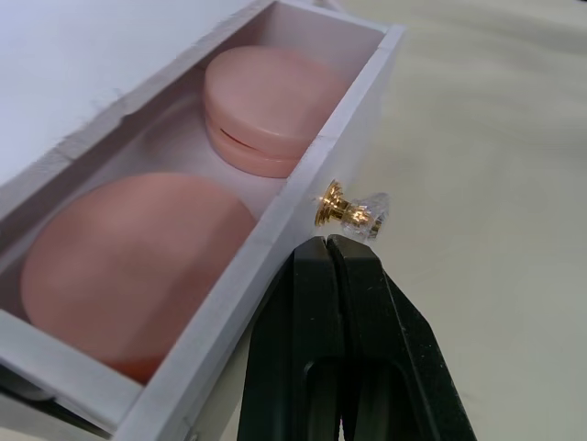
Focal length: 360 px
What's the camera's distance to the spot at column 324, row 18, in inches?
5 inches
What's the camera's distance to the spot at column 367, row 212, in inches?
4 inches
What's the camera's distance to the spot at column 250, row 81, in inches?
4 inches
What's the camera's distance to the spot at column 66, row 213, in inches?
3 inches
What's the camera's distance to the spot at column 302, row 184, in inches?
3 inches
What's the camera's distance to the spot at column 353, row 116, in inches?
4 inches
